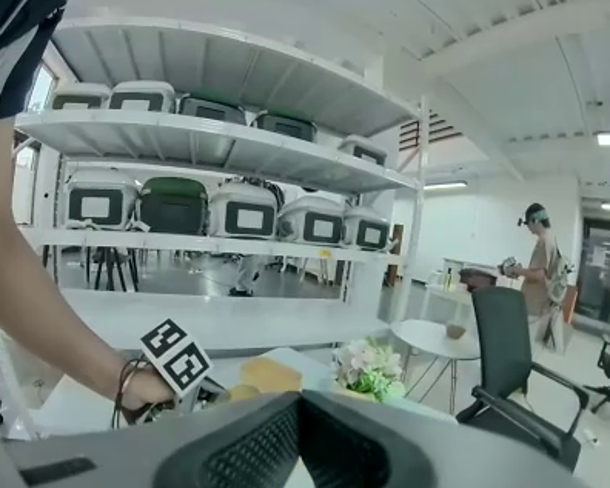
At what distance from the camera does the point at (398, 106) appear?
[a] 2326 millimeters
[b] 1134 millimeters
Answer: b
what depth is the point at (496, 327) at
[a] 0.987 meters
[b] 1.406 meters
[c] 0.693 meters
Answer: c
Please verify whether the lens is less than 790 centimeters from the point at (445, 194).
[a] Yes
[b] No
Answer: a
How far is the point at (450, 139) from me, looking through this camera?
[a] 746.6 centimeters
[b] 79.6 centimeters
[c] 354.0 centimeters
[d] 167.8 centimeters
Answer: c
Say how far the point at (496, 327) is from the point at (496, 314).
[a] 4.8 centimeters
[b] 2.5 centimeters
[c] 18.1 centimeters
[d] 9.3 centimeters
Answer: a
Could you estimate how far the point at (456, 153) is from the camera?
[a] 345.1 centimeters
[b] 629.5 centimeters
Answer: a
